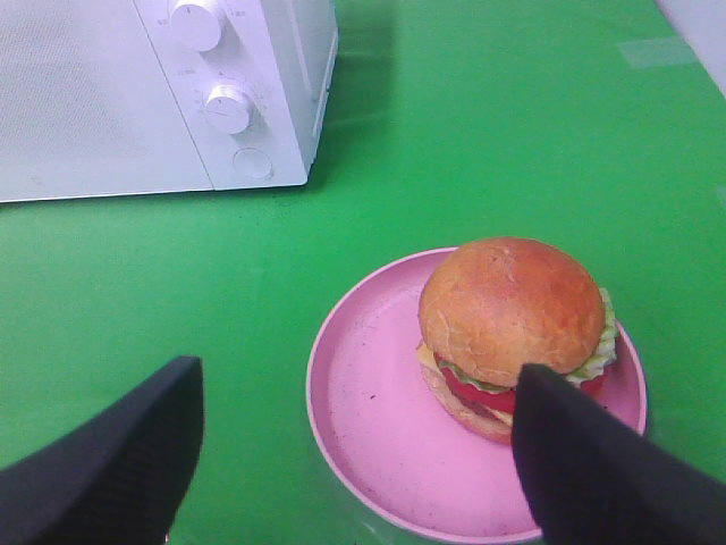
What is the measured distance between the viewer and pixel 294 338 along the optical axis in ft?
1.433

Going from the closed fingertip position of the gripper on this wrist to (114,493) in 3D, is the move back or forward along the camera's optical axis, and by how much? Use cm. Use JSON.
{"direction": "back", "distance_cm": 3.7}

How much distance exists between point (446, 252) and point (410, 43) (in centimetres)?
37.6

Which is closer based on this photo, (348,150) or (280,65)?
(280,65)

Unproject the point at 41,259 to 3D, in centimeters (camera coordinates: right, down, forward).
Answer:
(-31.3, 0.8, 55.6)

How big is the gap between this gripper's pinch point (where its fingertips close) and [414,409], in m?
0.272

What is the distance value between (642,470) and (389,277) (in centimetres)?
35.2

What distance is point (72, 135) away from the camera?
497 millimetres

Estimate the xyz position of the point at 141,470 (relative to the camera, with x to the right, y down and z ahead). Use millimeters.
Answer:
(-36, 35, 92)

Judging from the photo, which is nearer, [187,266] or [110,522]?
[110,522]

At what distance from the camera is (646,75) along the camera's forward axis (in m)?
0.582

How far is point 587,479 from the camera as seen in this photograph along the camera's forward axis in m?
0.101

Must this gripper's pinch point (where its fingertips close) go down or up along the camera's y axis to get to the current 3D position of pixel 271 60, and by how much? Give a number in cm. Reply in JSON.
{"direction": "up", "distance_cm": 17.8}

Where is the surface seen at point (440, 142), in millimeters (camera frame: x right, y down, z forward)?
(77, -109, 567)

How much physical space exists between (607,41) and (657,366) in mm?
415

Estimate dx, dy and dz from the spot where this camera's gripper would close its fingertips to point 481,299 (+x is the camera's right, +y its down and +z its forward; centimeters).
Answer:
(6.5, -0.5, 19.6)

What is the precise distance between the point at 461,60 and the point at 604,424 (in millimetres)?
620

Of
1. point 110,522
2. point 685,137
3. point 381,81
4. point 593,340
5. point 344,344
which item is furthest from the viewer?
point 381,81

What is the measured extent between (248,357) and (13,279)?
27.3cm

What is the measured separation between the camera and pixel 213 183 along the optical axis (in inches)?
20.92

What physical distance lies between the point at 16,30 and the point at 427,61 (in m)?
0.419

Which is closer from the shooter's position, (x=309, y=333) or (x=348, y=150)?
(x=309, y=333)

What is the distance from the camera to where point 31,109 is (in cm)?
47.7

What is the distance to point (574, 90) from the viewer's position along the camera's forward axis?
23.06 inches

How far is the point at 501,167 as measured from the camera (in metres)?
0.527

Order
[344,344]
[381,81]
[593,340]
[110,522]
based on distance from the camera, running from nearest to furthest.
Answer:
1. [110,522]
2. [593,340]
3. [344,344]
4. [381,81]

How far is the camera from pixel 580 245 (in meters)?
0.448
